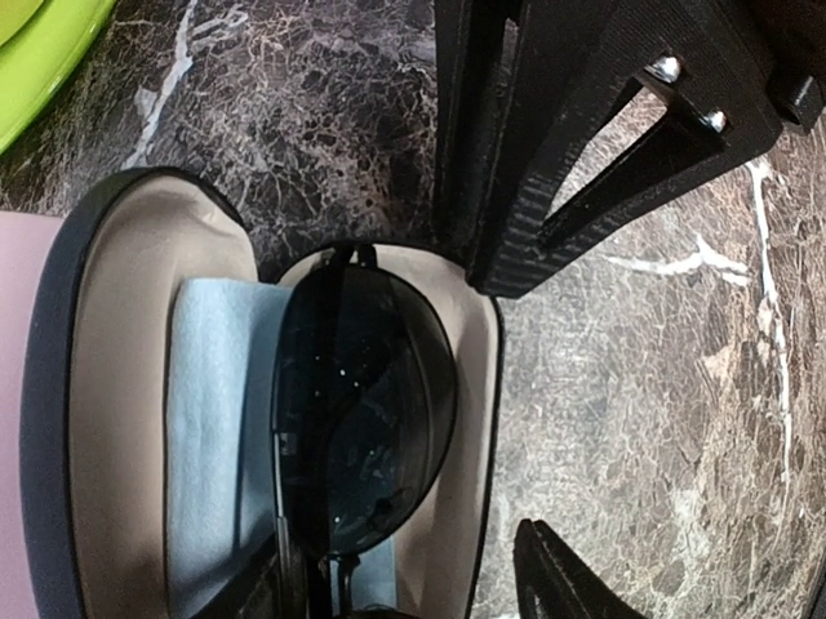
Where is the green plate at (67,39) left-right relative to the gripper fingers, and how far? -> That's 12.7 cm to the left.
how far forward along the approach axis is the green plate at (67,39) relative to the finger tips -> Estimated 7.8 cm.
